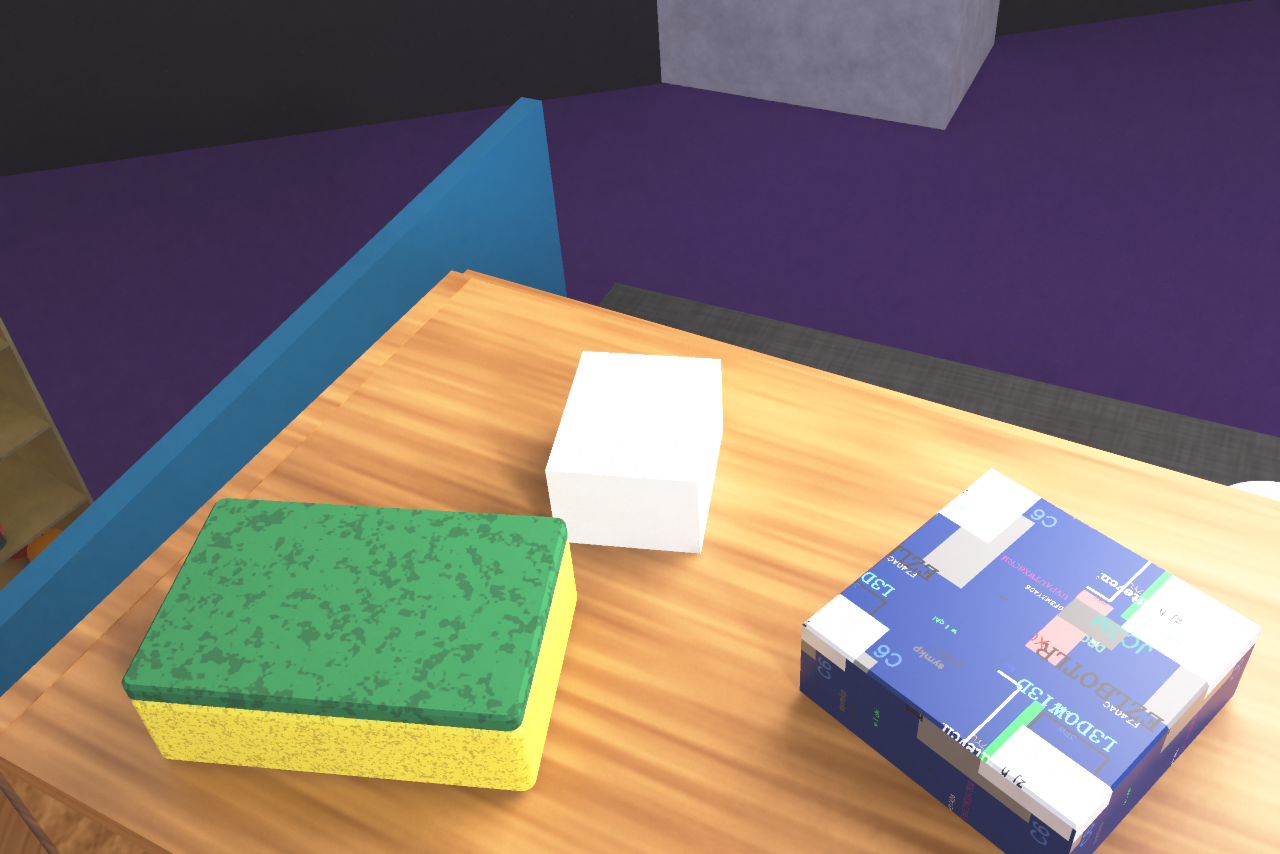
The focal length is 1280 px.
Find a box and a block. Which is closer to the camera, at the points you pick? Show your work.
Box: at (1024, 667), depth ≈ 29.5 cm
Block: at (638, 451), depth ≈ 35.5 cm
Depths: 29.5 < 35.5
Closer: box
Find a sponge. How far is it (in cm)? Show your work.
Position in the image: (361, 643)
Edges: (154, 619), (563, 656)
Size in the image = √((563 − 154)² + (656 − 619)²) = 411 px
Actual size ≈ 10.2 cm
Distance from the camera = focal length × actual size ÷ size in the image = 1280 × 10.2 ÷ 411 = 31.8 cm
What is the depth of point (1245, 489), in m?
0.736
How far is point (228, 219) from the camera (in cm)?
299.3
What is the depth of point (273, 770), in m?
0.320
